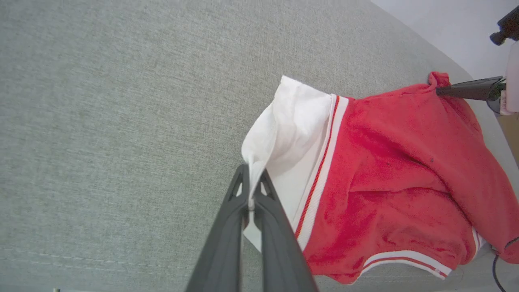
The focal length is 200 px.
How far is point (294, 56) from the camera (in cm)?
19.9
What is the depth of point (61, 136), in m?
0.120
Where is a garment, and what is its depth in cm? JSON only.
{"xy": [390, 179], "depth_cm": 18.8}
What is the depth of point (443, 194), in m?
0.225
